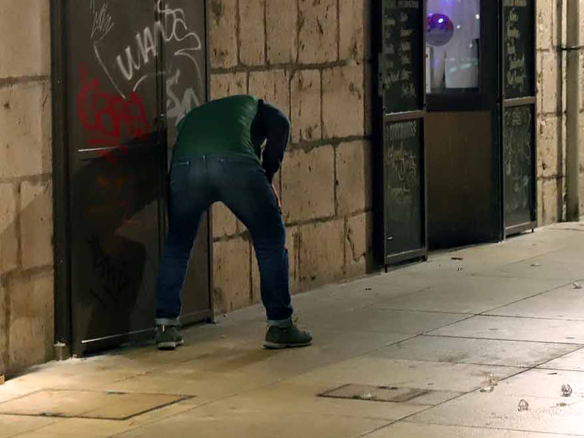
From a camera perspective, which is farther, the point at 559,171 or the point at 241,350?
the point at 559,171

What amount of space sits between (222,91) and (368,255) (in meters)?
2.19

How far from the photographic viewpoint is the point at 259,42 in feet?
36.1

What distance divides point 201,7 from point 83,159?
1511 millimetres

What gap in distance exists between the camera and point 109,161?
9408 millimetres

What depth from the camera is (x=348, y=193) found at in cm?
1204

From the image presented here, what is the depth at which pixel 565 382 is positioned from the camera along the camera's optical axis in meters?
8.37

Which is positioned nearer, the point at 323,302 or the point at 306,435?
the point at 306,435

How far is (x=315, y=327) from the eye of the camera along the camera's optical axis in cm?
1012

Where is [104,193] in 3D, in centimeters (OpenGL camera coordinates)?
(-100, 13, -939)

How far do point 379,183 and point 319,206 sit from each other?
763mm

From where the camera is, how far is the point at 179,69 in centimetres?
1006

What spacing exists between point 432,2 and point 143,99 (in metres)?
4.90

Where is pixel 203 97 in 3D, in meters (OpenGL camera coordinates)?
(-0.51, 0.71, -10.30)

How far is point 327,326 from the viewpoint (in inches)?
399

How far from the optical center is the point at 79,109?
919cm

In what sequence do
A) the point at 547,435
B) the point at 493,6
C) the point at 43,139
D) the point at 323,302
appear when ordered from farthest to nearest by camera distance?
the point at 493,6 > the point at 323,302 > the point at 43,139 > the point at 547,435

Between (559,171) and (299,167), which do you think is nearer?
(299,167)

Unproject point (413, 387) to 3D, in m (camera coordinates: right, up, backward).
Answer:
(0.57, -0.79, -8.30)

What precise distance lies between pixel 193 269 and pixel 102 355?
1.08m

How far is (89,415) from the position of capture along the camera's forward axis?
307 inches

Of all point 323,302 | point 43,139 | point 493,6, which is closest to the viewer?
point 43,139

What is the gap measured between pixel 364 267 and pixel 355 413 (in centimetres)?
460
